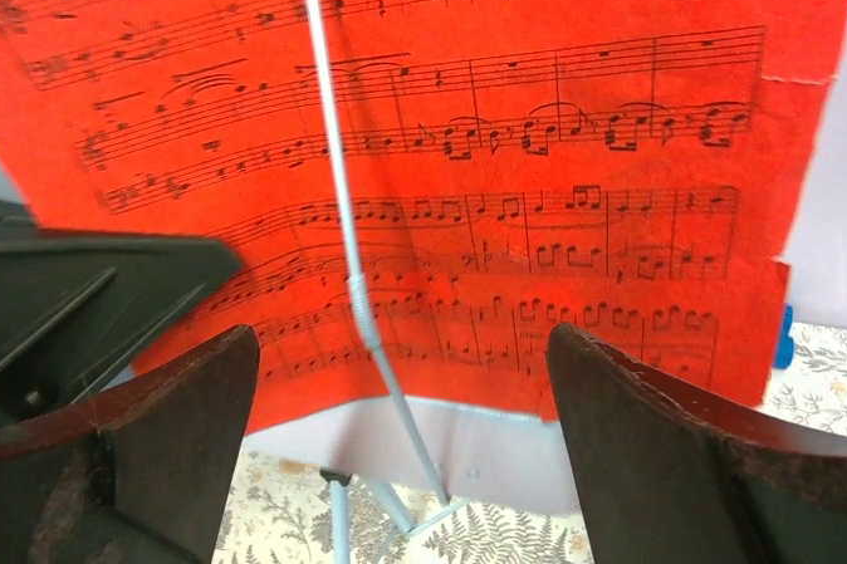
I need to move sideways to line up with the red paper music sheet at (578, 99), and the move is 4.1 cm right.
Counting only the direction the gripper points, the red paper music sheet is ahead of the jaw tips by 3.0 cm.
